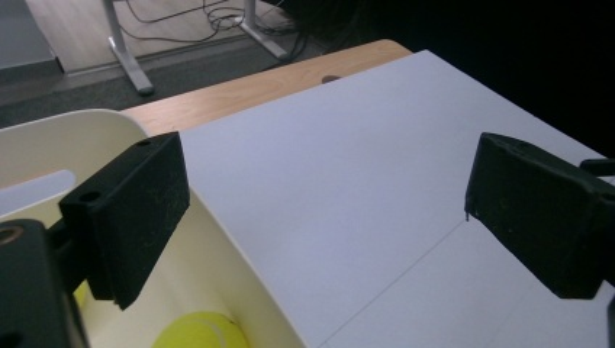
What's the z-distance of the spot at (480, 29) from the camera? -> It's about 116.2cm away.
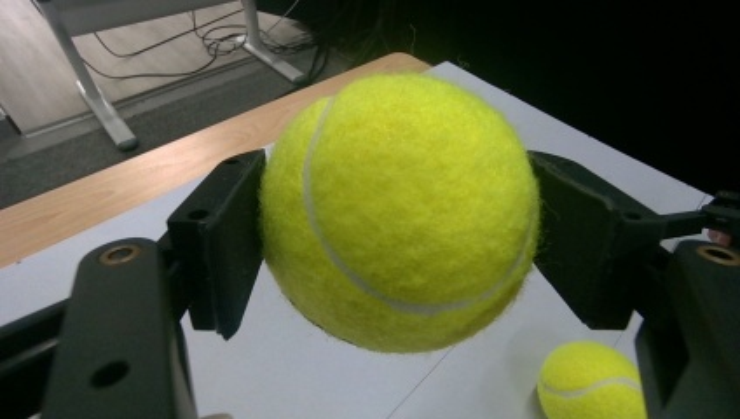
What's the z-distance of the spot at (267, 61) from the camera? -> It's about 188.2cm away.
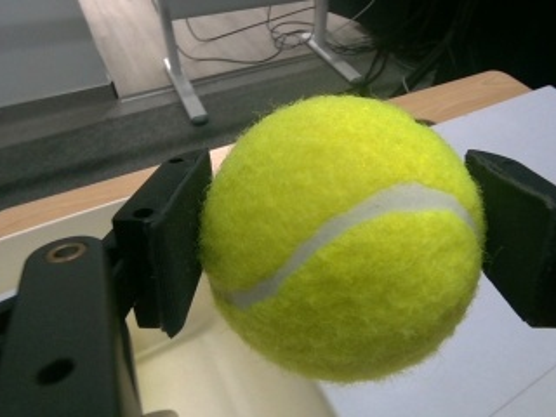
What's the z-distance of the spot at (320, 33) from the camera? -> It's about 197.9cm away.
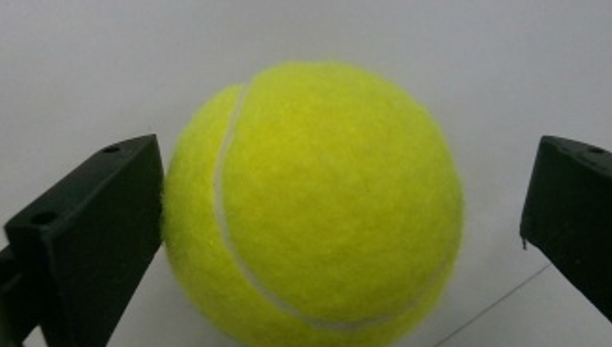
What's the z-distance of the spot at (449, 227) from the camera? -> It's about 7.2cm away.
